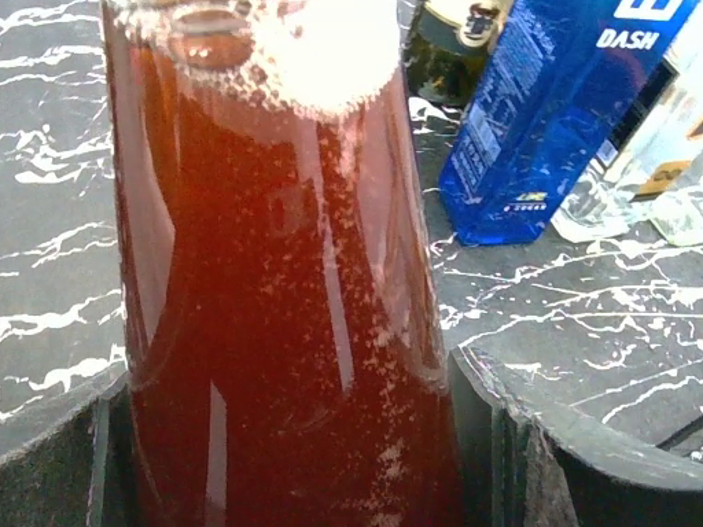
what depth is the point at column 201, row 481 at
a. 8.9 cm
b. 5.1 cm
a
What's the range from the camera to the point at column 324, row 220?
a. 4.6 cm
b. 8.0 cm
b
How far away from the viewer does the point at column 216, row 153 sit?
a. 15.6 cm
b. 7.6 cm
b
Which of the two, the point at column 308, row 290 or the point at column 541, row 293, is further from the camera?
a. the point at column 308, row 290
b. the point at column 541, row 293
b
What depth does the camera see the point at column 365, row 434 at?
a. 3.1 cm
b. 8.9 cm
c. 1.8 cm
d. 5.3 cm
b
How far into the scene is the point at column 188, row 179, counting from the camera?
a. 7.8 cm
b. 13.6 cm
a
Tell me the distance between the point at column 188, row 179 and the point at column 541, row 293.
a. 33.5 cm
b. 22.1 cm
c. 9.6 cm
d. 14.5 cm
a
